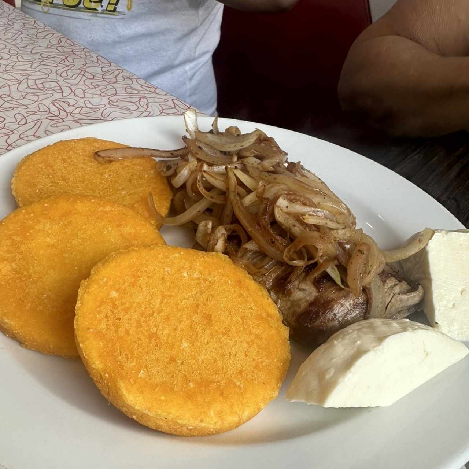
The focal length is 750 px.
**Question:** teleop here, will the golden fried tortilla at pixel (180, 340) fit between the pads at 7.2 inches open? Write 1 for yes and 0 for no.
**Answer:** 1

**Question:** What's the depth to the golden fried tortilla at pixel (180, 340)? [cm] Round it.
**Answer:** 31

